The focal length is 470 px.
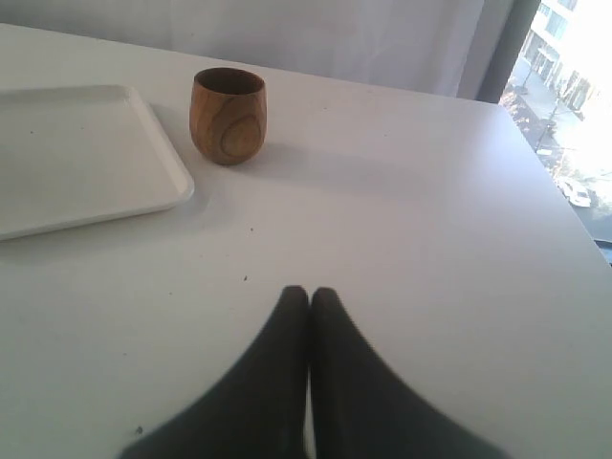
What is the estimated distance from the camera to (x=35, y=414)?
249mm

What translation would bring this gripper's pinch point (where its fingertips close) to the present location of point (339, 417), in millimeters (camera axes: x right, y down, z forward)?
(3, -5, -55)

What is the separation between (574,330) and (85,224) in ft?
1.25

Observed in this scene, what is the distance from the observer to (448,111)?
694 mm

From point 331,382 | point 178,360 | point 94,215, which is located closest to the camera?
point 331,382

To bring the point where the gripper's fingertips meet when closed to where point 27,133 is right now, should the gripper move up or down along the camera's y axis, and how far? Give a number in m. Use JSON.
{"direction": "up", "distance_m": 0.107}

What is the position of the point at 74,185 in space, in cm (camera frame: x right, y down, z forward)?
(-20.0, -1.9, 41.2)

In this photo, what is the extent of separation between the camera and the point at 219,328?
1.019ft

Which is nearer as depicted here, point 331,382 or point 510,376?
point 331,382

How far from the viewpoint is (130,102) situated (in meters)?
0.54

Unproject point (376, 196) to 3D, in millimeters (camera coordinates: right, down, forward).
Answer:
(72, -12, 471)

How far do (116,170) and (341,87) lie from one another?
389 mm

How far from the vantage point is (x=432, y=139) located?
604 mm

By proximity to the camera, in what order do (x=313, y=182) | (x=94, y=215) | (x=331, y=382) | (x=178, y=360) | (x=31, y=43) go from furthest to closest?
(x=31, y=43) > (x=313, y=182) > (x=94, y=215) > (x=178, y=360) > (x=331, y=382)

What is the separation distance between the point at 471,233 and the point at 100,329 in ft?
1.05

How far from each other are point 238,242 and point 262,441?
1.085 ft

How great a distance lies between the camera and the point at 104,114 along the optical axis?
519 mm

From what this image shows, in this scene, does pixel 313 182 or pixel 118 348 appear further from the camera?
pixel 313 182

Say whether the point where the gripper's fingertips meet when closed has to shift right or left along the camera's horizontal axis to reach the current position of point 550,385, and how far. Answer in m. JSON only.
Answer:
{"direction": "right", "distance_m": 0.158}

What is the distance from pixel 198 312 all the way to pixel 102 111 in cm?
30.8

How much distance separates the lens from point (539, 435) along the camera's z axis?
27.9 centimetres

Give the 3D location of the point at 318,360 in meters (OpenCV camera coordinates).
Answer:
(0.003, 0.028, 0.088)

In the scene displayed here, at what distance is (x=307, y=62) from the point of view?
2.426ft

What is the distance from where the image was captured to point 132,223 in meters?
0.39

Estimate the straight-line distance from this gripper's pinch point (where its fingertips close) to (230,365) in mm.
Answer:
185

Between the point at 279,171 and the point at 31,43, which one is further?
the point at 31,43
